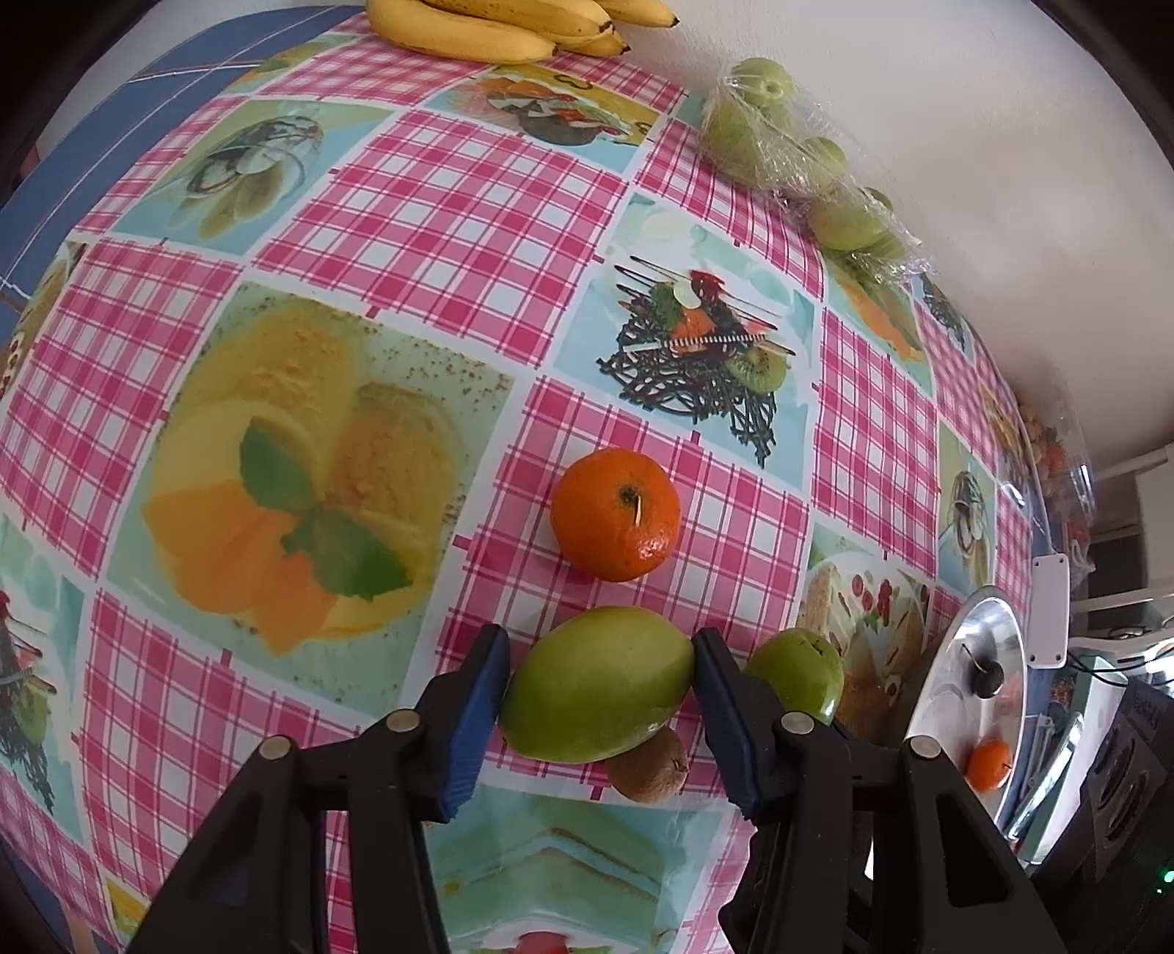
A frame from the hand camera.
| width across the mandarin | 3.7 cm |
| 3D distance between the green mango seen at (599, 683) and the kiwi seen at (650, 764) | 3.9 cm |
| the green mango z distance from camera | 9.8 cm |
